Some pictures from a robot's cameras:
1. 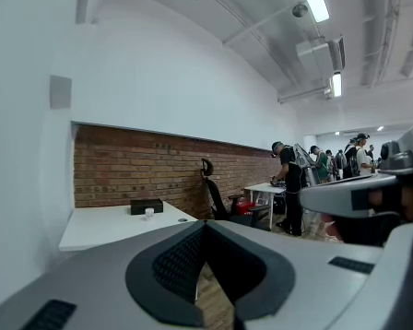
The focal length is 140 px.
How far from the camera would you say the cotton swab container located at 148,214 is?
2.8 ft
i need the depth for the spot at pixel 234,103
6.2 ft
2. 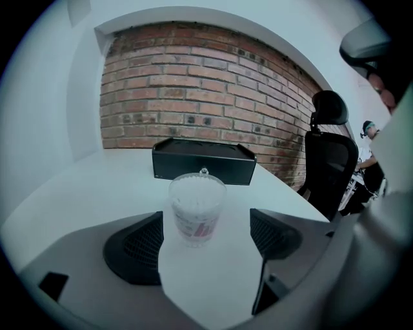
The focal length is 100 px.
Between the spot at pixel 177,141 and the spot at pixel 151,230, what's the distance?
0.9 ft
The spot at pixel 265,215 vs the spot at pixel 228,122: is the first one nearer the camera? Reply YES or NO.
YES
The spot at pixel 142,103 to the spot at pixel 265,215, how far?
1.8 ft
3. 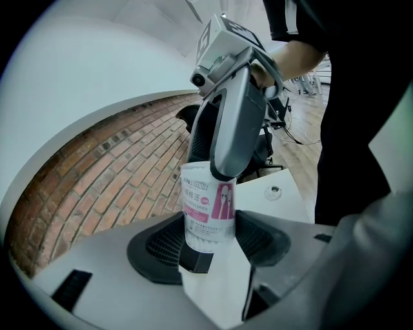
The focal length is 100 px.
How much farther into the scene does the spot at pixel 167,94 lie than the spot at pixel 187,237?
2.2 ft
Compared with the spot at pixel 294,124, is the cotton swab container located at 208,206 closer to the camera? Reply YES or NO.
YES
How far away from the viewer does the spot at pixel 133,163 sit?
1.4 ft
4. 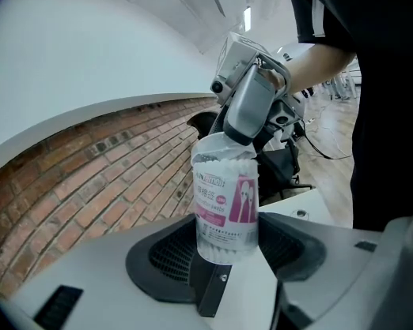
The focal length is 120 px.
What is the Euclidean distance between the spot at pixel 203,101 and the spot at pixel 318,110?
8.5 ft
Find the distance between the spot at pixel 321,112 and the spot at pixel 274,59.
9.8 ft
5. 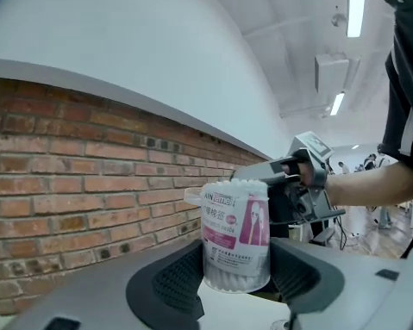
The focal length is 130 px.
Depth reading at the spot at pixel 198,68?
2.0 ft
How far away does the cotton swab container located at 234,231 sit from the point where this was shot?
0.2 ft
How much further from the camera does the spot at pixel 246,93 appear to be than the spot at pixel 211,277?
3.4 ft
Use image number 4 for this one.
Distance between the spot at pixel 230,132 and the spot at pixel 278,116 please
0.4 ft
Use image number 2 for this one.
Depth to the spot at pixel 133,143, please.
1.4 ft
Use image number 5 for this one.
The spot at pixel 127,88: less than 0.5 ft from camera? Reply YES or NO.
NO
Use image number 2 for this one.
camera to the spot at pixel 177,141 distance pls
1.0 ft
